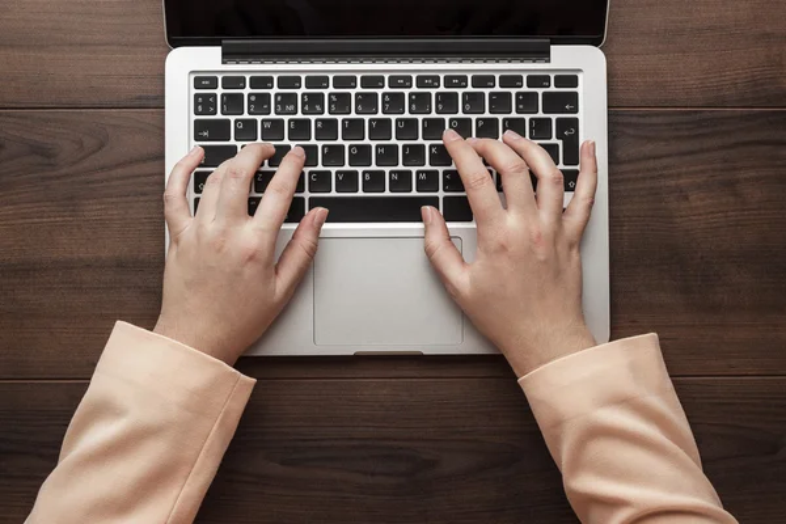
Estimate the distance that separates the sleeve cuff @ 172,371 and the black keyboard key @ 374,208. (in centimeters)

17.9cm

distance from camera to the sleeve cuff @ 172,371? (in centimeters)

62.7cm

What's the distance from my viewpoint to the black keyboard key @ 374,208? (in centimeters)

67.3cm

Taking 43cm as the threshold, is the laptop hinge @ 384,51 beyond it from the camera? Reply YES or NO.

YES

